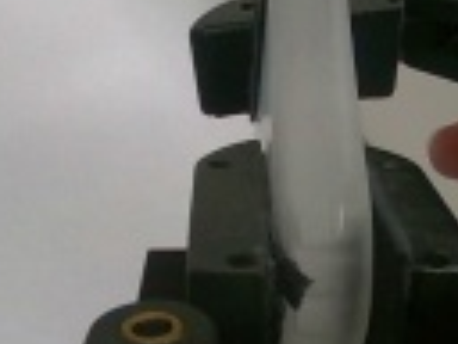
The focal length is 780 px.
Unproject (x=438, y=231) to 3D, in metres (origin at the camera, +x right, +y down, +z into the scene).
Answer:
(0.023, 0.006, 0.085)

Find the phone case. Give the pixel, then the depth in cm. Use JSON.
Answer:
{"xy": [316, 130], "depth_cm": 9.3}

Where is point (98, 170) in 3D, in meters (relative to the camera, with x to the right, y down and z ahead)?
(-0.046, 0.000, 0.276)

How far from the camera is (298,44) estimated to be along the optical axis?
102 millimetres

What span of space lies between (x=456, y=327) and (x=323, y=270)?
15 millimetres

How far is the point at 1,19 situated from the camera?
0.286m

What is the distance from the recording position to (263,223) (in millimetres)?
87

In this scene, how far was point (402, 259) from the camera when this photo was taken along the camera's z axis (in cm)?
7.9

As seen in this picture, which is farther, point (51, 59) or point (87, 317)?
point (51, 59)

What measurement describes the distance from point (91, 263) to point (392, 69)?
13.8 centimetres

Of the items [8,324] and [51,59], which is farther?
[51,59]

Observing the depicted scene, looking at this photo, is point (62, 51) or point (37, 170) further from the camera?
point (62, 51)

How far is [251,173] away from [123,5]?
23.6 cm

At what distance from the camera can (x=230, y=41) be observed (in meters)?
0.149

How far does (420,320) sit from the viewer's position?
77 millimetres

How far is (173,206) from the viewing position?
28.6 cm

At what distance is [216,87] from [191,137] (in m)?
0.150

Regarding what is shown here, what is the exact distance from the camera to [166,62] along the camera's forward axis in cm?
31.7
